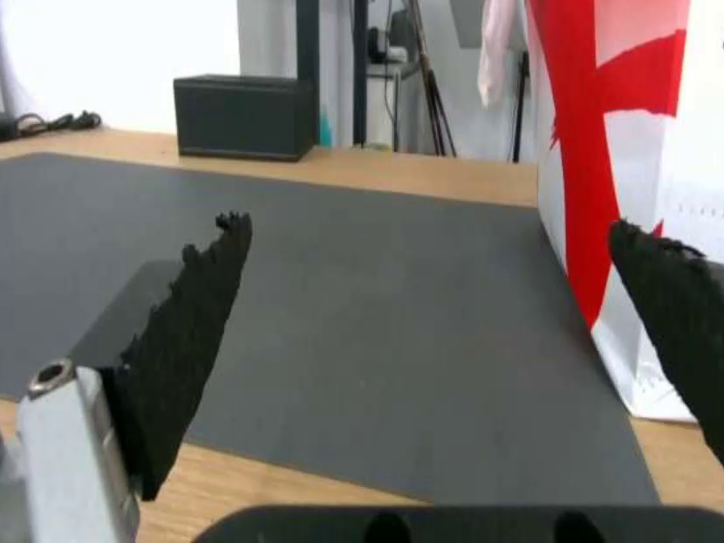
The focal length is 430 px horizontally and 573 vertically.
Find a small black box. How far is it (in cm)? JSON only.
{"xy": [230, 116], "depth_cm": 67.8}
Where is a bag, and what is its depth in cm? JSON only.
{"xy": [672, 65], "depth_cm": 20.7}
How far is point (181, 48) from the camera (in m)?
0.82
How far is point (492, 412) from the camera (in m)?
0.25
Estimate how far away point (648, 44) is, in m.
0.21
